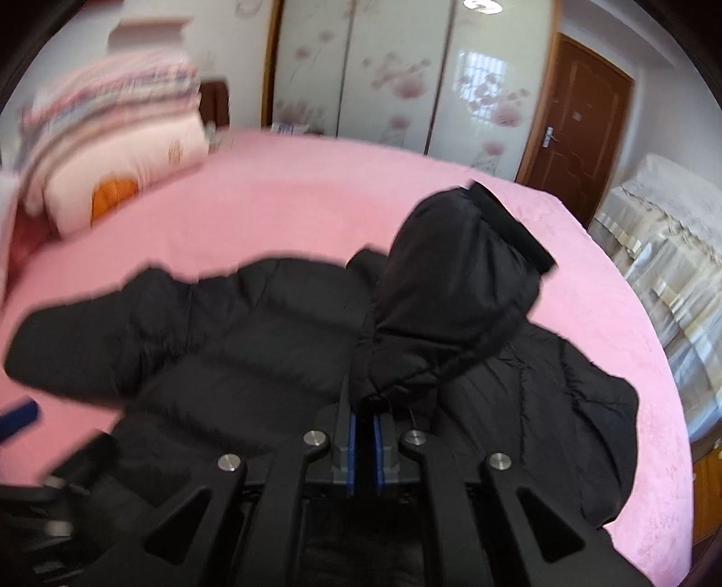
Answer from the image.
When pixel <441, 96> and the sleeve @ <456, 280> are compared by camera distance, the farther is pixel <441, 96>.
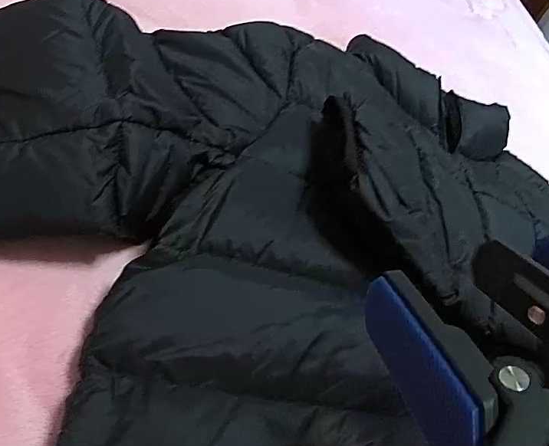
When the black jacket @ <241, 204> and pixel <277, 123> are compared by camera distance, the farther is pixel <277, 123>.
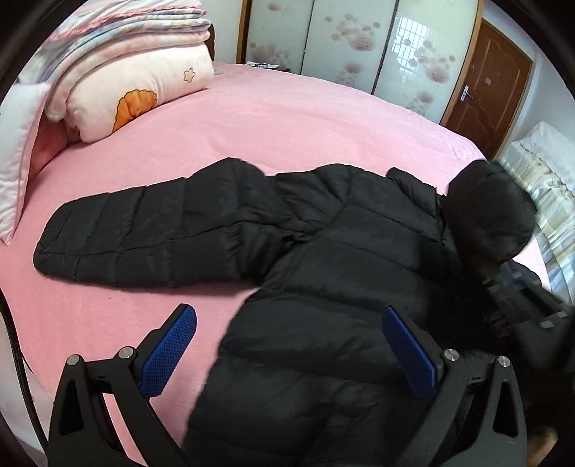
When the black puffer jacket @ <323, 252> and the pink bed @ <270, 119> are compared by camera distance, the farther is the pink bed.
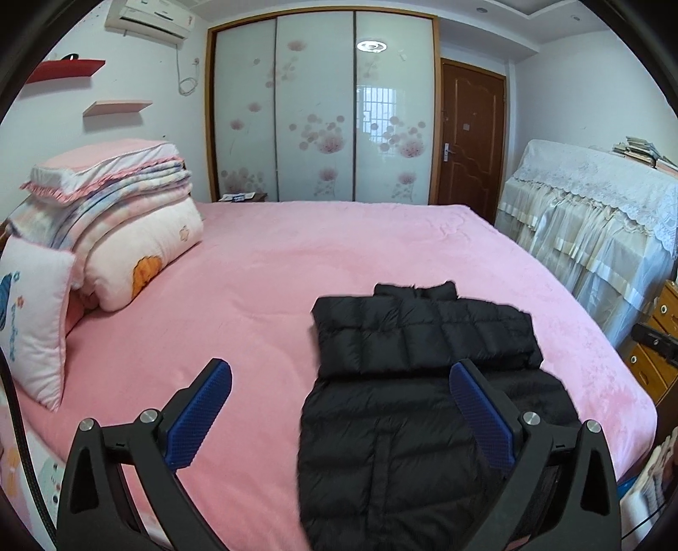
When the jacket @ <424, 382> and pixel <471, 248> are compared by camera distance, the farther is pixel <471, 248>.
